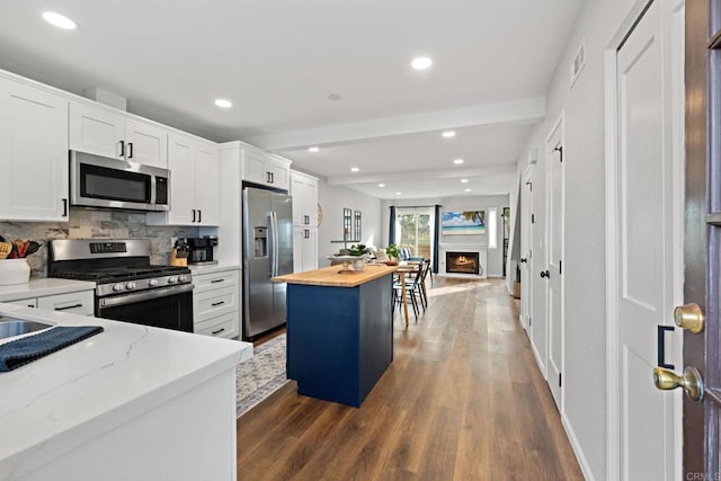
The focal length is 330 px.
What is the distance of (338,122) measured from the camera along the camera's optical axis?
12.3 ft

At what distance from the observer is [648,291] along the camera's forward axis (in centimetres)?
116

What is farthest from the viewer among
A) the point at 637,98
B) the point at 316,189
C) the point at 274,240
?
the point at 316,189

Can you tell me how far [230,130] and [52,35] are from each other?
1964mm

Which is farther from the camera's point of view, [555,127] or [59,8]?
[555,127]

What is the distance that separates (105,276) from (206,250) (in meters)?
1.43

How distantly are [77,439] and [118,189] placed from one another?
2.93 m

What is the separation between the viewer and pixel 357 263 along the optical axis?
2.90 meters

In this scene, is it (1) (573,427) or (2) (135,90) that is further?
(2) (135,90)

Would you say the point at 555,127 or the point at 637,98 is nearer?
the point at 637,98

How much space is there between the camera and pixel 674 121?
93 cm

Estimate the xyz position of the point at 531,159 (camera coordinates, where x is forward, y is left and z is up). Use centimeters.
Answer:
(356, -183, 87)

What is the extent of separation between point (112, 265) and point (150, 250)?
43cm

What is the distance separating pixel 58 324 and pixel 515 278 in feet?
22.6

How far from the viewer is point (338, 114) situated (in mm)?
3508

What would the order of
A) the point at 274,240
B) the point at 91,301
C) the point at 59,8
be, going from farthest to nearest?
1. the point at 274,240
2. the point at 91,301
3. the point at 59,8

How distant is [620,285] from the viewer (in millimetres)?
1393

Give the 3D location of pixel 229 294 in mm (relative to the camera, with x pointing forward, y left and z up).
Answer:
(3719, 1468, -605)

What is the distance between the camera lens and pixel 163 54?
2.34 m

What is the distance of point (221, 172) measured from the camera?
3.91m

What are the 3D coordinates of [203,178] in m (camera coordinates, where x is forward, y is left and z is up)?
(3.72, 1.76, 0.69)

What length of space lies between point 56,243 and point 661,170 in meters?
3.81

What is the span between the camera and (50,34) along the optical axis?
82.4 inches
